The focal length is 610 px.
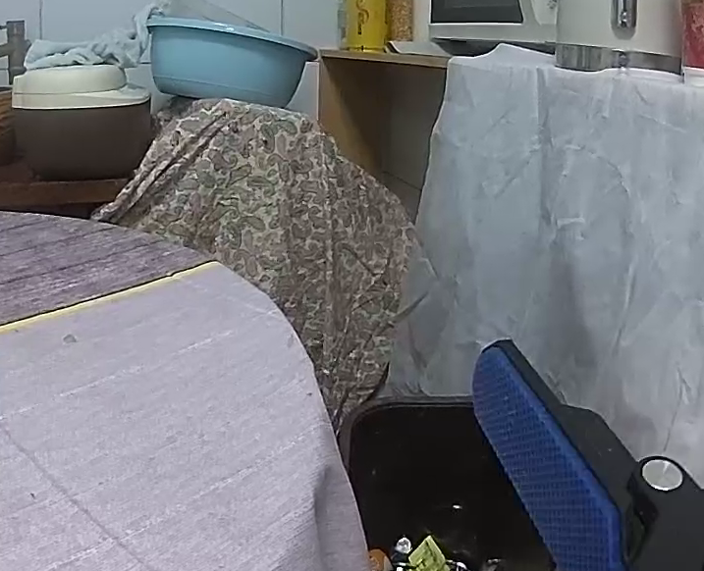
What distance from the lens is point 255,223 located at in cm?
103.8

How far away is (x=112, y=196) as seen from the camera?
0.935 meters

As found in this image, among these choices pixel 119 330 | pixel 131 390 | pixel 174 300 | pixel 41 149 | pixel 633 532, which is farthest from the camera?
pixel 41 149

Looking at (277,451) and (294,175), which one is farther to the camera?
(294,175)

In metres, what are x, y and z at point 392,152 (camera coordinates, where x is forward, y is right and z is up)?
(1.517, 0.106, 0.334)

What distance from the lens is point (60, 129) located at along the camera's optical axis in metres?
0.859

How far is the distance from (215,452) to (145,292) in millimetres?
238

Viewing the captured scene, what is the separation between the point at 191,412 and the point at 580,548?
32.8 cm

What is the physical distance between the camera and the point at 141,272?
572mm

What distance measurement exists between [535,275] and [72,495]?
0.581 m

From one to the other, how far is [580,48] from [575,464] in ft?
2.280

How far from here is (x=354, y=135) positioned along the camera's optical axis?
1.526 m

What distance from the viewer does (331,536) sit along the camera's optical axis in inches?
13.21

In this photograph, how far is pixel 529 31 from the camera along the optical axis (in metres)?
0.845

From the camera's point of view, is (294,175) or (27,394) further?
(294,175)

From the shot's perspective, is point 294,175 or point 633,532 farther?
point 294,175

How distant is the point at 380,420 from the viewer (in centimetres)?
68.5

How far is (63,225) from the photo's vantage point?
68.4 centimetres

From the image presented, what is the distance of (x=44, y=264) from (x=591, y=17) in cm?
67.4

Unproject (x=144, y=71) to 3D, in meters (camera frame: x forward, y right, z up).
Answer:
(1.109, -0.412, 0.428)

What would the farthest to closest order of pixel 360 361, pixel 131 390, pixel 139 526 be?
pixel 360 361 → pixel 131 390 → pixel 139 526

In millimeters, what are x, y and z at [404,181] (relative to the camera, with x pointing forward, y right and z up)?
(1482, 131, 254)

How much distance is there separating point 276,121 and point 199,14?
0.268 metres
